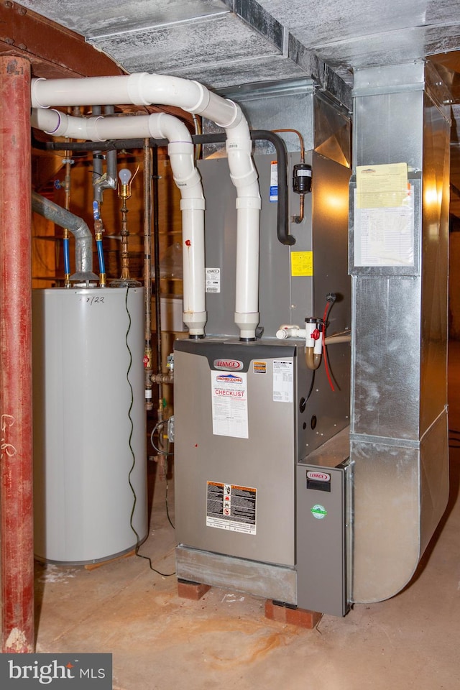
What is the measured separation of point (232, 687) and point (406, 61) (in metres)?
2.44

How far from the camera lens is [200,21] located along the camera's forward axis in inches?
84.4

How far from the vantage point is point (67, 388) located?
120 inches

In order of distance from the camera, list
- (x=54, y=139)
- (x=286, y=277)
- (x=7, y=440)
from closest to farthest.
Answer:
1. (x=7, y=440)
2. (x=286, y=277)
3. (x=54, y=139)

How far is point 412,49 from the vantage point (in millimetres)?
2391

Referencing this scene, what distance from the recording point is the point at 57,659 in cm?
243

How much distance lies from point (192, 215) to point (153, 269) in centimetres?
225

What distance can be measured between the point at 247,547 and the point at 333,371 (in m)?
0.92

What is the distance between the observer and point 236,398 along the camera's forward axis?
107 inches

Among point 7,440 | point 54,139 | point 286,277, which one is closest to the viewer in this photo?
point 7,440

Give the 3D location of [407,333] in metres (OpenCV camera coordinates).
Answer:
(0.70, -0.04, 2.48)

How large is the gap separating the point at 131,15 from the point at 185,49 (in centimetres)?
33

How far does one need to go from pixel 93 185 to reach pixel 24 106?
123cm

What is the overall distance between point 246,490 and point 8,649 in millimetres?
1096

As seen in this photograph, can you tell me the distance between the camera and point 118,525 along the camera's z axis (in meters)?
3.22

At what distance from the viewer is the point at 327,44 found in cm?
247

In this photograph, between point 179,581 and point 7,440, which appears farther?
point 179,581

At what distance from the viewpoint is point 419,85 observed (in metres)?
2.42

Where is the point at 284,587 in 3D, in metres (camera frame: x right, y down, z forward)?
(0.23, 1.02, 2.67)

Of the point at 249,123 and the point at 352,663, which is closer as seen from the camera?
the point at 352,663

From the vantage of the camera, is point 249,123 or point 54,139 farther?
point 54,139

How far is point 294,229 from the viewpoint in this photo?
2814 mm

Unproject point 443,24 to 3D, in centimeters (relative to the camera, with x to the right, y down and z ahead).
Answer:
(74, -111, 219)
